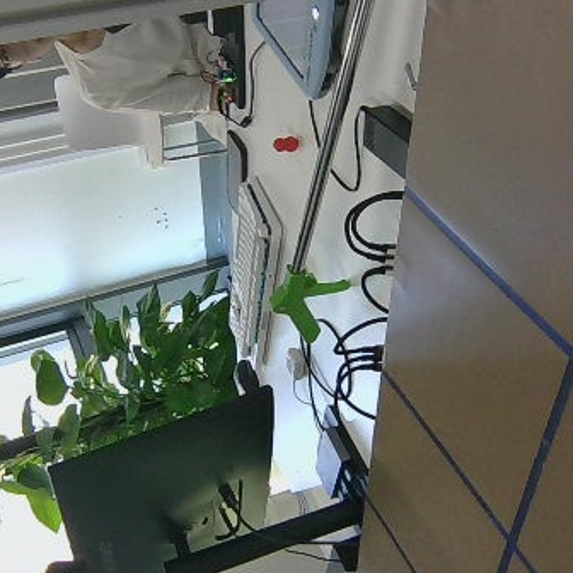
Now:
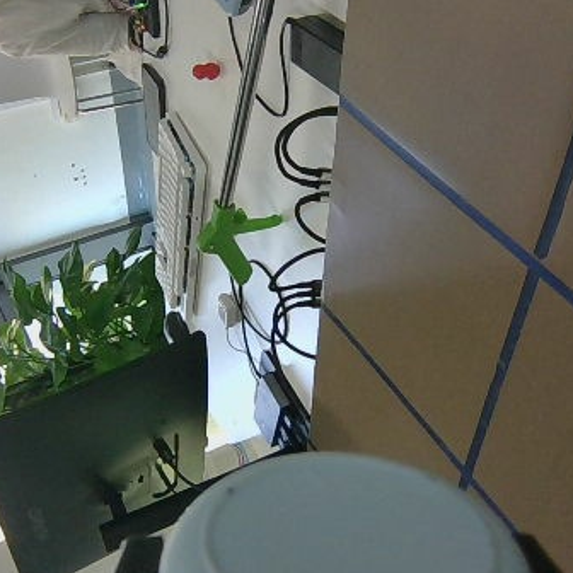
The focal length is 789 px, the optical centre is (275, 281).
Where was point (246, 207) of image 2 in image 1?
[317, 272]
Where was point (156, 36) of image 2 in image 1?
[241, 107]
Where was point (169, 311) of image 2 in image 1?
[240, 359]
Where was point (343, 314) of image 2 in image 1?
[402, 381]
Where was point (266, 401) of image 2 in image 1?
[328, 454]
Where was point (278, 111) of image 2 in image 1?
[351, 187]
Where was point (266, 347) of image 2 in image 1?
[330, 401]
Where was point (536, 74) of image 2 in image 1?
out of view
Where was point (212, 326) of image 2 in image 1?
[280, 378]
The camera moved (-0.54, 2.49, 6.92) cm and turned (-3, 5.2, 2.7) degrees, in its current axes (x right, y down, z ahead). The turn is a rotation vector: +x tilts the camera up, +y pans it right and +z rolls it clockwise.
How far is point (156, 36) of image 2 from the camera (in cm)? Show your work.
Match in image 1: (241, 107)
Lens distortion: small
With the camera's turn undone = (241, 107) rotated by (3, -5.2, -2.7) degrees = (159, 65)
Disparity in y = 65 - 36 = 29 px
Pixels from centre = 65 - 281 = -216 px
Depth = (focal length × move down - pixels from centre × move ahead) / disparity = (789 × 2.49 - (-216) × 6.92) / 29 = (1964.61 - (-1494.72)) / 29 = 3459.33 / 29 = 119.3 cm
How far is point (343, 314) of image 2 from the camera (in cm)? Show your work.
Match in image 1: (402, 381)
Lens distortion: small
With the camera's turn undone = (402, 381) rotated by (3, -5.2, -2.7) degrees = (332, 334)
Disparity in y = 334 - 314 = 20 px
Pixels from centre = 334 - 281 = 53 px
Depth = (focal length × move down - pixels from centre × move ahead) / disparity = (789 × 2.49 - 53 × 6.92) / 20 = (1964.61 - 366.76) / 20 = 1597.85 / 20 = 79.9 cm
